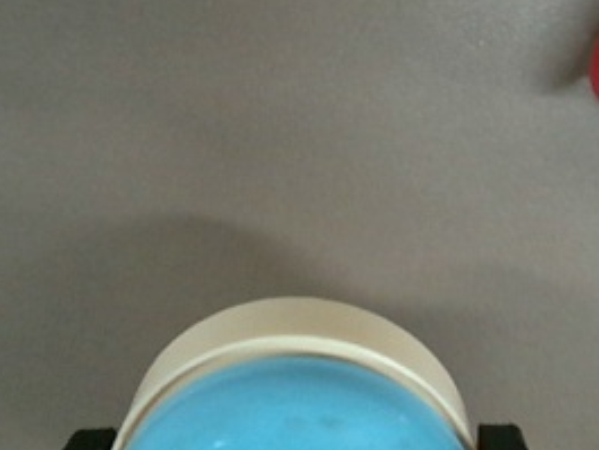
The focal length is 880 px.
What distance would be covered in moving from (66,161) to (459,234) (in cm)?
9.0

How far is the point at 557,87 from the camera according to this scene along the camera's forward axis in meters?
0.19

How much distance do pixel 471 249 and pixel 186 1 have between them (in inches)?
3.31

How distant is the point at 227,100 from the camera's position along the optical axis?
192mm

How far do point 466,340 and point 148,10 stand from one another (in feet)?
0.34

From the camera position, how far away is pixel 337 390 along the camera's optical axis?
0.421 feet

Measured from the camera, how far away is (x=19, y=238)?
0.671 ft

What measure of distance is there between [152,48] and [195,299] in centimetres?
5.8

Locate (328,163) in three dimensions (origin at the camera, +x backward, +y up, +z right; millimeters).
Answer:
(-195, 14, 7)

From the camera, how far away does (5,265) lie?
0.678 ft

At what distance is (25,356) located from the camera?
0.21 m

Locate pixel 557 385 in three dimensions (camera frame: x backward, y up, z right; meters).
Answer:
(-0.208, -0.038, 0.061)

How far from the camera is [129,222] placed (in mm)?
202

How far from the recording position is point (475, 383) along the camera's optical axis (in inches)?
8.21

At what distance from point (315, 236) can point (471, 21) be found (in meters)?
0.06

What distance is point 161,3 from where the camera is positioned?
18.7cm

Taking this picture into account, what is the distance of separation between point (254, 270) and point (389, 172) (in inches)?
1.51

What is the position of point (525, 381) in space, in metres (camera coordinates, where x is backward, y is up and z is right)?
(-0.208, -0.036, 0.054)
